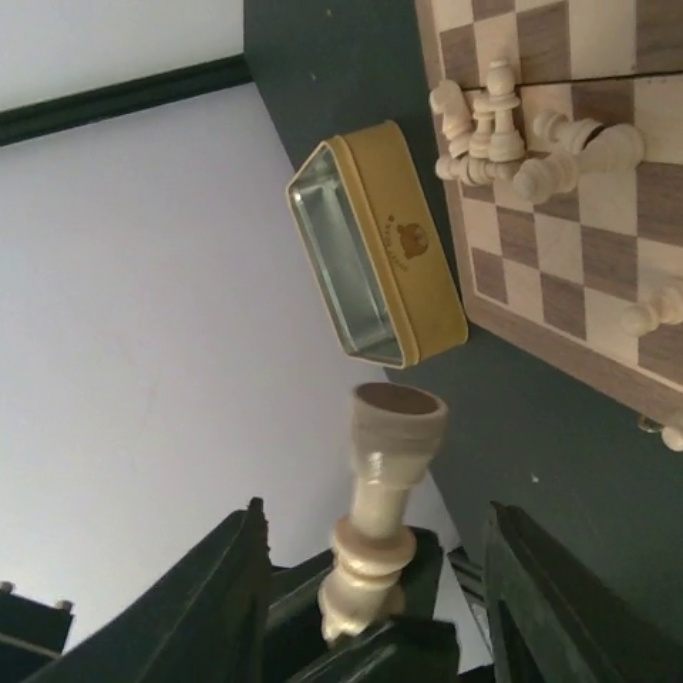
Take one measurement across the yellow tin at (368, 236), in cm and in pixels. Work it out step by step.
True span ≈ 17.3 cm
Opposite edges: (334, 137), (413, 363)
Span in pixels = √((413 − 334)² + (363 − 137)²) = 239 px
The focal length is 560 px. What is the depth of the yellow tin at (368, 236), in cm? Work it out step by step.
Depth = focal length × true span / span in pixels = 560 × 17.3 / 239 = 40.5 cm
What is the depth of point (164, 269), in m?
0.729
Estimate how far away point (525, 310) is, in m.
0.307
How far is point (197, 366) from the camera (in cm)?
71.1
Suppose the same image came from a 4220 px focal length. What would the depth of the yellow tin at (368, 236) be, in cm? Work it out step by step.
Depth = focal length × true span / span in pixels = 4220 × 17.3 / 239 = 305.5 cm
